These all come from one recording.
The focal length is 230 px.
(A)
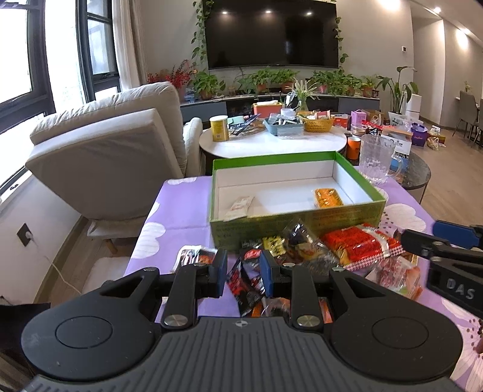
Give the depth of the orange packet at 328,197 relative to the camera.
14.9 in
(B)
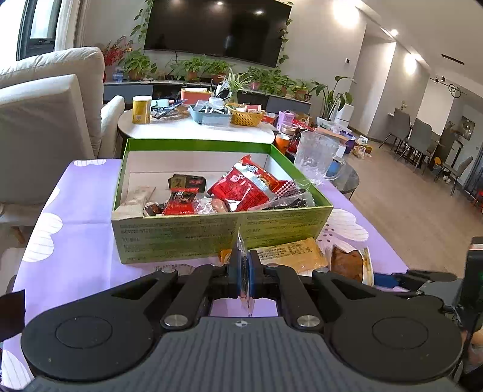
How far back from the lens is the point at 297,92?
103.9 in
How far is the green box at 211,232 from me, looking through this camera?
9.6 in
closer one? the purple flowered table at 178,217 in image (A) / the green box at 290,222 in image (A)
The green box
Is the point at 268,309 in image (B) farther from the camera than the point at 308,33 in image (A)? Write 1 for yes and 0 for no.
0
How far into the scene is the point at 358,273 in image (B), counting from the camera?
10.4 in
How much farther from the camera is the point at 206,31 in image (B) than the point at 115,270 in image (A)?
38.2 in
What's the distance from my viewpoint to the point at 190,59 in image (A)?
84.4 in
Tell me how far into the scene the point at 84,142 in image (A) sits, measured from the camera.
20.7 in
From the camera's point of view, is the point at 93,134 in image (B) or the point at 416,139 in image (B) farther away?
The point at 416,139 in image (B)
